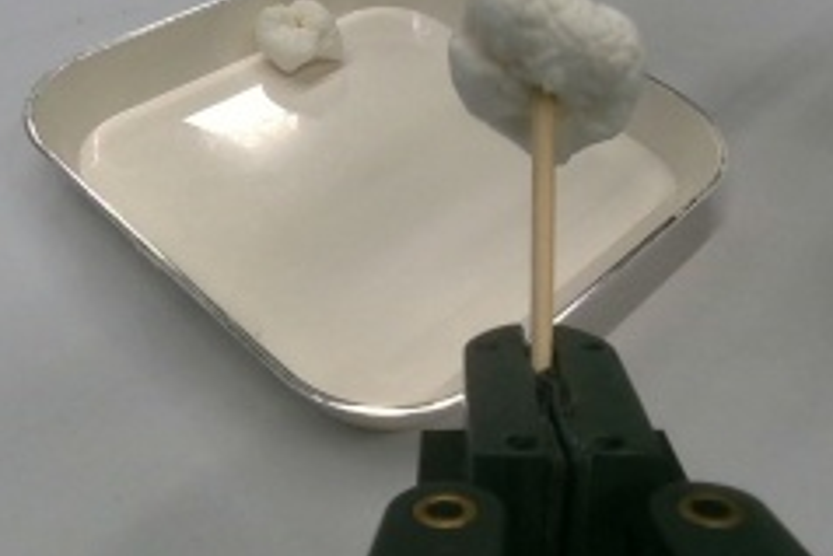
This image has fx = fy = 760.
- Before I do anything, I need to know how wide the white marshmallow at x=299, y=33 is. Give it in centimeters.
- Around 2.4 cm
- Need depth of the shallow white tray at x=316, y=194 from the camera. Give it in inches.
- Around 8.2 in
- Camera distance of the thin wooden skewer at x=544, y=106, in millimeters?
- Around 115 mm
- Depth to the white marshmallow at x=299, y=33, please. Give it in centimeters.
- Around 23.0 cm
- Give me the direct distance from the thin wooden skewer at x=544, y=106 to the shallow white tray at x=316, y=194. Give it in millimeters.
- Around 107 mm
